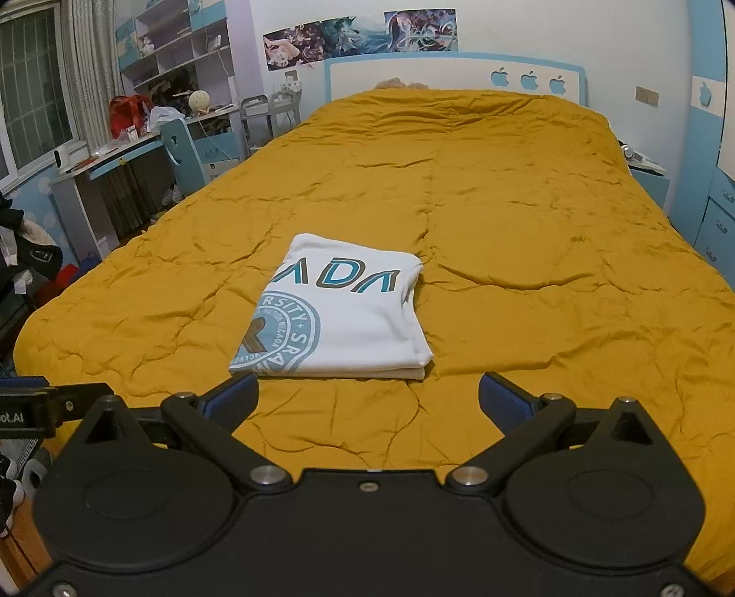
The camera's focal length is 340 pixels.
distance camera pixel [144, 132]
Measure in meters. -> 1.66 meters.
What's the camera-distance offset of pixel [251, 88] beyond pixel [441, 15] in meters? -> 0.41 meters.
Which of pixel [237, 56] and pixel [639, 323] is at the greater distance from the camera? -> Pixel [237, 56].
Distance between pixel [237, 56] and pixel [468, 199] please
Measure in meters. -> 1.77 meters.
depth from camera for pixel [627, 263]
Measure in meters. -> 0.51 meters.
